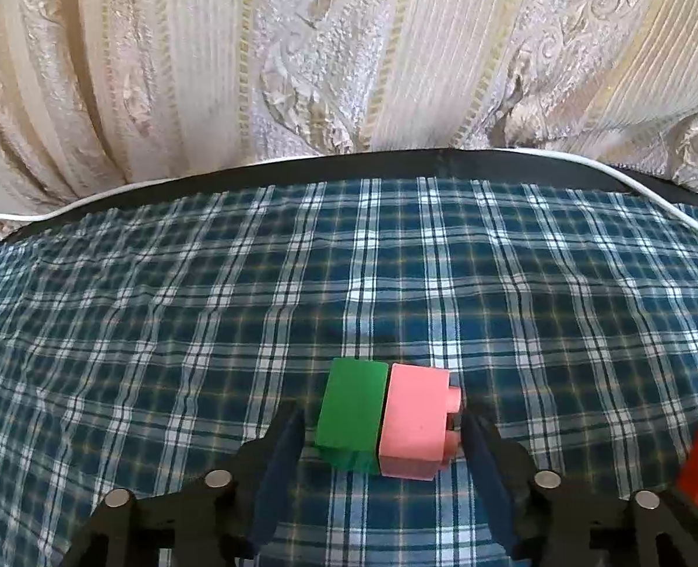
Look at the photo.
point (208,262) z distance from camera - 8.1 in
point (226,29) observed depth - 7.2 in
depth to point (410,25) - 7.4 in
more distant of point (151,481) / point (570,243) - Point (570,243)
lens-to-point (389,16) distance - 7.3 in
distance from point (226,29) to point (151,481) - 10.2 in
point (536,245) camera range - 7.4 in
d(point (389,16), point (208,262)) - 7.6 in
